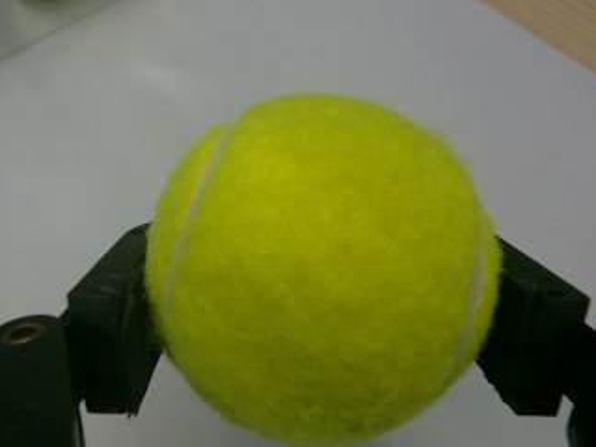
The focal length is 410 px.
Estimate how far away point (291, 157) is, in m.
0.063
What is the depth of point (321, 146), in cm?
6.4
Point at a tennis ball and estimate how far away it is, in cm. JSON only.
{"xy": [323, 256], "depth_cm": 5.9}
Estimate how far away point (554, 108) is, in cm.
22.4
